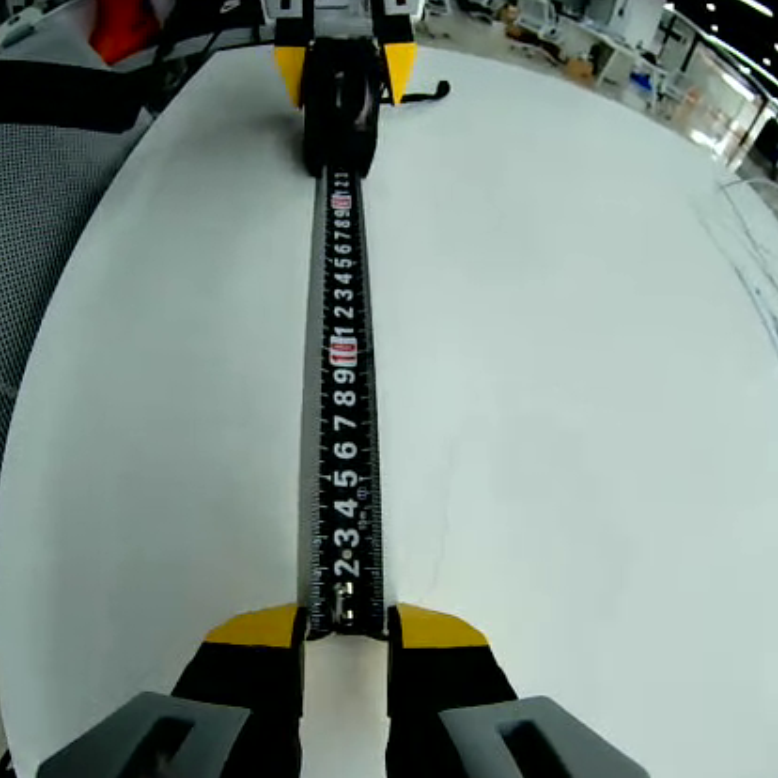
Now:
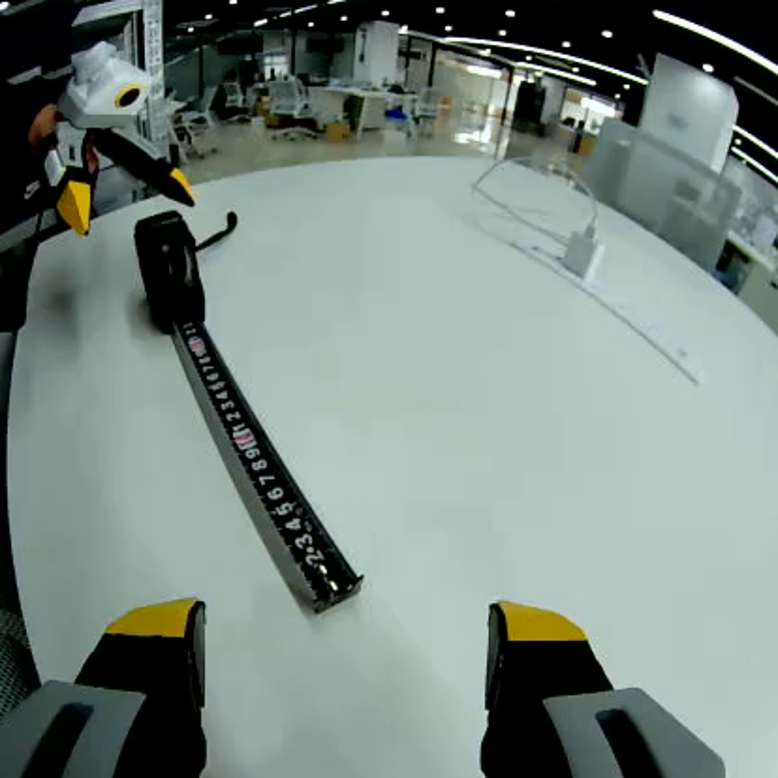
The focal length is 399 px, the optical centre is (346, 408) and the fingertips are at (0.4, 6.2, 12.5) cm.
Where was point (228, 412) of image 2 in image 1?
[340, 304]
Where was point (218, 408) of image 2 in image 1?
[330, 294]
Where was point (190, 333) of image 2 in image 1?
[340, 185]
